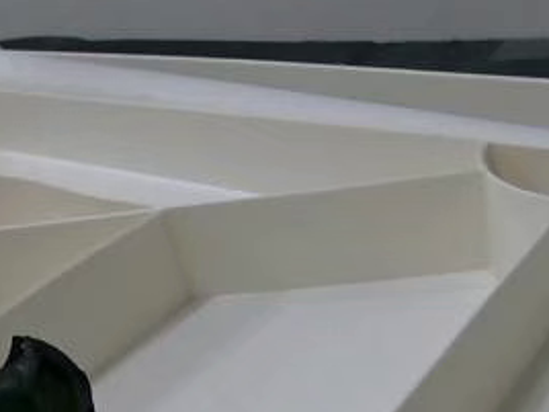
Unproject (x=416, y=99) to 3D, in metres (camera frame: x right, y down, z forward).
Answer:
(0.061, -0.045, 0.363)

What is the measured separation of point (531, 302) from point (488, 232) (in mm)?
52

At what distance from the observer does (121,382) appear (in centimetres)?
26.9

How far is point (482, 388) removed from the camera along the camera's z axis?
20.9cm

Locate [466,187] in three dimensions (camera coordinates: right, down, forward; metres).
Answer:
(0.064, -0.006, 0.280)

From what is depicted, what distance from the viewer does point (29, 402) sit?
85 millimetres

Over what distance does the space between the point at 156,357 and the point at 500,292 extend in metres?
0.12

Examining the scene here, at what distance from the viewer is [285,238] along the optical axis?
0.988 ft

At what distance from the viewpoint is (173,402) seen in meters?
0.26

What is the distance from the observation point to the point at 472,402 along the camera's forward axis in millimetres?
206

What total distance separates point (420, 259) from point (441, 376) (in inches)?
4.02

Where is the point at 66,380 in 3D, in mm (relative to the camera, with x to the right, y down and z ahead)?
(-24, 21, 98)

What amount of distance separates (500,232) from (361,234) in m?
0.05

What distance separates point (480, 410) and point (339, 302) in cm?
8.9

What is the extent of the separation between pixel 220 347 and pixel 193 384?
2.0 cm

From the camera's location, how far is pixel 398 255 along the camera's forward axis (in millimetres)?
292

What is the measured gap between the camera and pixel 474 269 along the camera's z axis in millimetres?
287

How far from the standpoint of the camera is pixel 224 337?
284 millimetres
